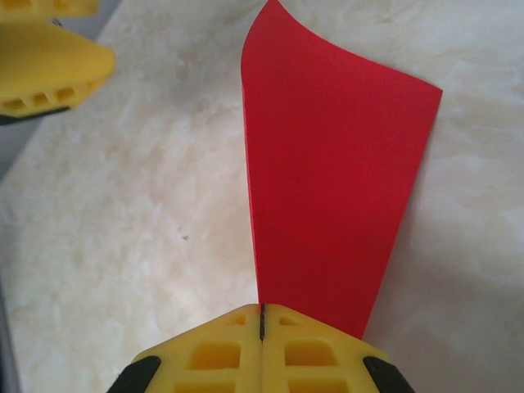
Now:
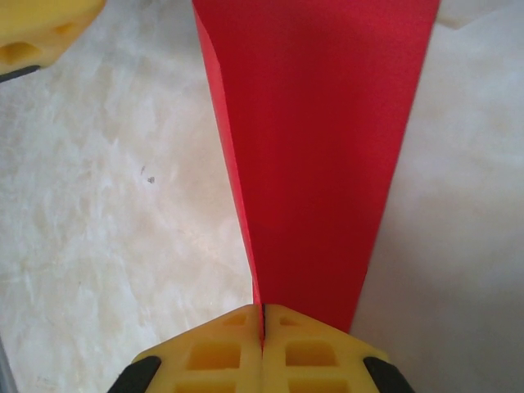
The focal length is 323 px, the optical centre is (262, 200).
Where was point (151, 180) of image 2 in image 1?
[186, 238]
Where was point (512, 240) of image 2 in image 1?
[423, 299]
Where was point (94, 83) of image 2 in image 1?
[147, 158]
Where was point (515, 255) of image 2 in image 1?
[424, 309]
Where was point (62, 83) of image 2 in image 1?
[118, 153]
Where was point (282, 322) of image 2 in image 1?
on the gripper
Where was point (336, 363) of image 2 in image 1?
on the gripper
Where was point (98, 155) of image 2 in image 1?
[142, 214]
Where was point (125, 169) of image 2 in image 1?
[165, 227]
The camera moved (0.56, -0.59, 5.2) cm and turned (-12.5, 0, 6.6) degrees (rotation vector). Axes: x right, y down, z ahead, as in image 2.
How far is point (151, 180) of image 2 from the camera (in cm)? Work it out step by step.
Same point in image 1: (186, 238)
Lens distortion: small
Corrected for the turn = (186, 238) rotated by (12.5, 0, -6.6) degrees = (187, 176)
Disparity in x = 187 - 151 = 36 px
Pixels from centre = 187 - 262 = -75 px
Depth = (focal length * move right - pixels from centre * move ahead) / disparity = (323 * 0.56 - (-75) * 5.2) / 36 = (180.88 - (-390)) / 36 = 570.88 / 36 = 15.9 cm
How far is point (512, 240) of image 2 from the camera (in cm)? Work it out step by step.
Same point in image 1: (423, 299)
Lens distortion: small
Corrected for the turn = (423, 299) rotated by (12.5, 0, -6.6) degrees = (423, 208)
Disparity in x = 423 - 512 = -89 px
Pixels from centre = 423 - 262 = 161 px
Depth = (focal length * move right - pixels from centre * move ahead) / disparity = (323 * 0.56 - 161 * 5.2) / (-89) = (180.88 - 837.2) / (-89) = -656.32 / (-89) = 7.4 cm
